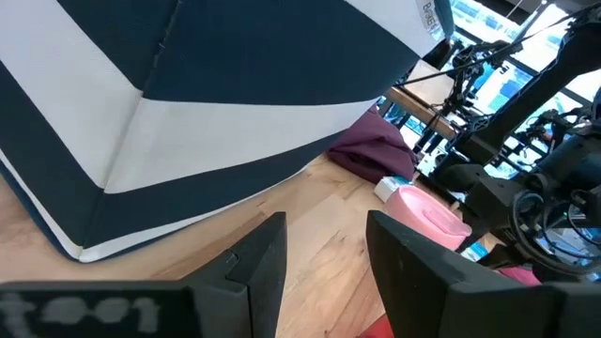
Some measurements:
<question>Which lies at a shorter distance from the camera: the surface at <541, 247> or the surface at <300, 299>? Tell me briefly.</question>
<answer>The surface at <300, 299>.</answer>
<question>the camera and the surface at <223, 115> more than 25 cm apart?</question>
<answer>no</answer>
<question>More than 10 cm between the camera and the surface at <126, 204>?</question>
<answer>yes</answer>
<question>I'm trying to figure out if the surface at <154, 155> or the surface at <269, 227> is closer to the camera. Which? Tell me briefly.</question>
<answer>The surface at <269, 227>, I think.</answer>
